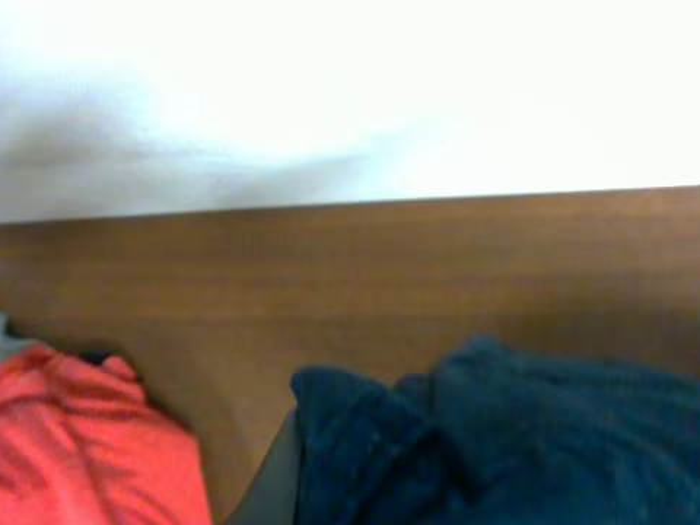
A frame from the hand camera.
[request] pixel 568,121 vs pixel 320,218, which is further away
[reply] Pixel 320,218 is the more distant one.
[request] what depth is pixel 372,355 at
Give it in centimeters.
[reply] 50.9 centimetres from the camera.
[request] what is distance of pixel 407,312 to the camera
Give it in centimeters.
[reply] It's roughly 52.5 centimetres from the lens.
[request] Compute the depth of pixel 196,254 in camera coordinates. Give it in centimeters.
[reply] Its depth is about 59.6 centimetres.
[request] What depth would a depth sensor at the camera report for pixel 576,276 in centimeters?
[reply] It's 52.0 centimetres away.
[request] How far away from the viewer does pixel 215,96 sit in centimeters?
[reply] Its depth is about 44.4 centimetres.
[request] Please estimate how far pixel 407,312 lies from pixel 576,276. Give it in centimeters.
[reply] My estimate is 18.5 centimetres.
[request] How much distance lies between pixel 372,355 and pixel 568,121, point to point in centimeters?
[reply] About 30.2 centimetres apart.
